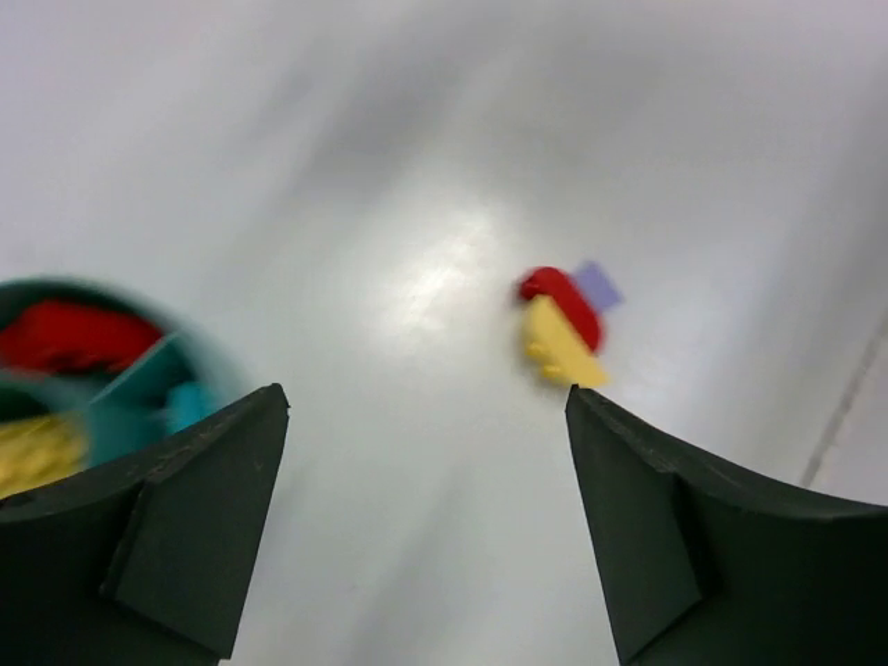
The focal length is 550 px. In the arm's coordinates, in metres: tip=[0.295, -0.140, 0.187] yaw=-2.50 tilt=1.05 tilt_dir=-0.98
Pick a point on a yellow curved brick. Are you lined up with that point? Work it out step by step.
Yellow curved brick: at (552, 343)
Where the gripper would land if lowered vertically: (415, 417)
Error right in the image ≈ 0.079 m
Error up in the image ≈ 0.040 m
Image right, in the arm's axes = (cos(yaw), sin(yaw)) = (cos(-2.50), sin(-2.50)) = (-0.801, -0.598)
Image up, in the arm's axes = (-sin(yaw), cos(yaw)) = (0.598, -0.801)
Move = error right × image right + error up × image up = 0.079 × (-0.801, -0.598) + 0.040 × (0.598, -0.801) = (-0.039, -0.079) m
Goal = tip + move = (0.295, -0.140) + (-0.039, -0.079) = (0.256, -0.219) m
Distance to move = √((-0.039)² + (-0.079)²) = 0.088 m
Lined up (within 0.02 m)? 0.088 ≥ 0.02, so no
